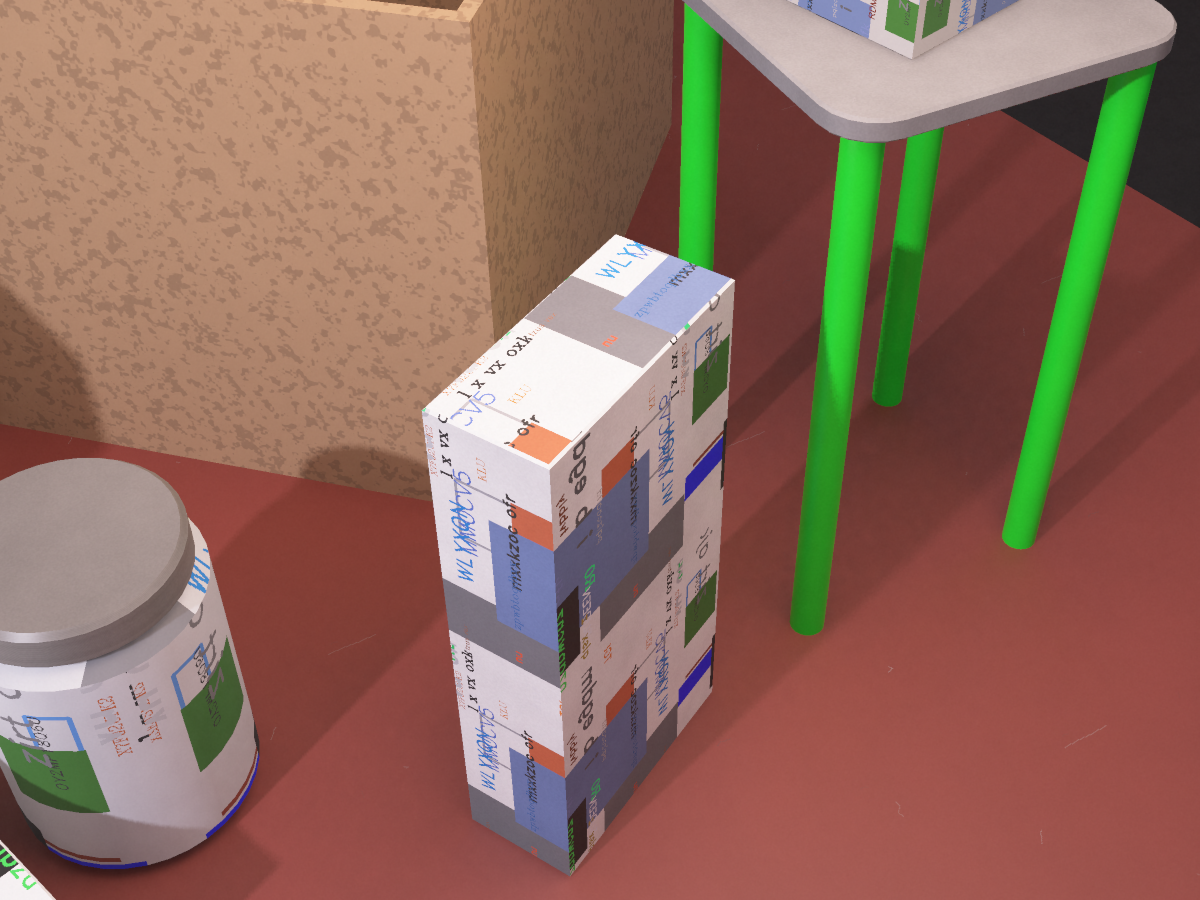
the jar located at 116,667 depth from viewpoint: 18.2 inches
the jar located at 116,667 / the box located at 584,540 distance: 5.7 inches
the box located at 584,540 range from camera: 16.9 inches
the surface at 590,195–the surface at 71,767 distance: 13.2 inches
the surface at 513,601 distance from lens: 17.4 inches
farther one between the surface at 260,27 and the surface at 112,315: the surface at 112,315
